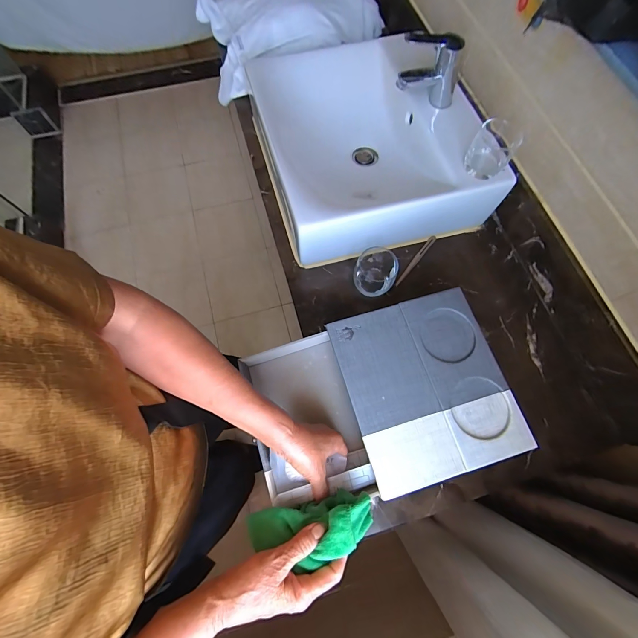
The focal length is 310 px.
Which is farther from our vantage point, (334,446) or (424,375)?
(424,375)

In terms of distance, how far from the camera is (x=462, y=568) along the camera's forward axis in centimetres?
55.5

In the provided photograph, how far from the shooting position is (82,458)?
0.210 m

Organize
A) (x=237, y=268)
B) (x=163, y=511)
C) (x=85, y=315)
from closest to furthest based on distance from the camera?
(x=85, y=315) < (x=163, y=511) < (x=237, y=268)

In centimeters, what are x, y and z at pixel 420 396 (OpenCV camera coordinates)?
(14.5, 11.1, 44.4)

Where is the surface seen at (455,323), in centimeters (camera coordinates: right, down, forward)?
(21.2, 0.8, 48.1)

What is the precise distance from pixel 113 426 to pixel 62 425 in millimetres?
37

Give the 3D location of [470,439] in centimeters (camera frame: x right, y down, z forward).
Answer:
(20.7, 16.4, 42.4)

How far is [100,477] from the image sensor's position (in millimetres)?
219

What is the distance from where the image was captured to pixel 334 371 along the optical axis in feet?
1.686

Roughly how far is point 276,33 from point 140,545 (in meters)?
1.006

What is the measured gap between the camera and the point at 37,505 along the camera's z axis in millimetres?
172

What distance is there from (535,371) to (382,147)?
580 millimetres

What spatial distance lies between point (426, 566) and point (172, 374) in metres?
0.720

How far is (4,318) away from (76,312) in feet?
0.227

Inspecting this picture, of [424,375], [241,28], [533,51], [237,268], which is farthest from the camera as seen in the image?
[237,268]

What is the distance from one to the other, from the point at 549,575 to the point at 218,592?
46.3 centimetres

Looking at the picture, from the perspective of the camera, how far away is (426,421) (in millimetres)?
433

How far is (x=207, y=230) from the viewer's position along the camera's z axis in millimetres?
1496

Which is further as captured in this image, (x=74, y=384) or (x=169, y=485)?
(x=169, y=485)

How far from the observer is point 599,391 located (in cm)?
55.7

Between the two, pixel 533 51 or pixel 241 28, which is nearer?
pixel 533 51

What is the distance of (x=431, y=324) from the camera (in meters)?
0.480
